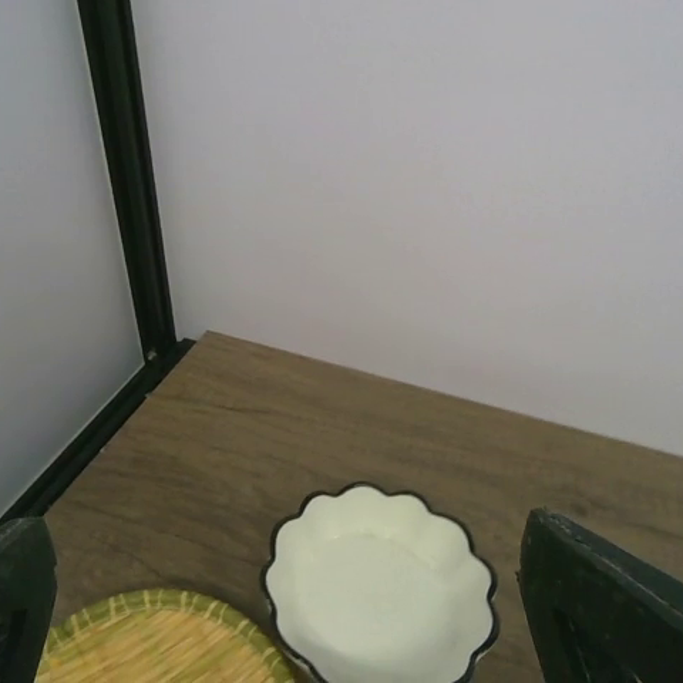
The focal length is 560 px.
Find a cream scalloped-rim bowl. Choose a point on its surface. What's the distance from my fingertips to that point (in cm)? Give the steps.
Where the fingertips would meet: at (286, 549), depth ≈ 9.5 cm
Cream scalloped-rim bowl: at (380, 589), depth ≈ 36.5 cm
Forward = object depth − fingertip depth = 36.5 − 9.5 = 27.0 cm
Right of the fingertips ≈ 6.3 cm
Down from the fingertips ≈ 12.5 cm
Total distance = √(forward² + right² + down²) = √(27.0² + 6.3² + 12.5²) = 30.4 cm
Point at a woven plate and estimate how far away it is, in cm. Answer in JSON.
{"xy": [143, 636], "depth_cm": 33.5}
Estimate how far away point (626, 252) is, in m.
0.40
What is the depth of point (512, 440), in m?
0.48
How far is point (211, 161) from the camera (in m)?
0.49
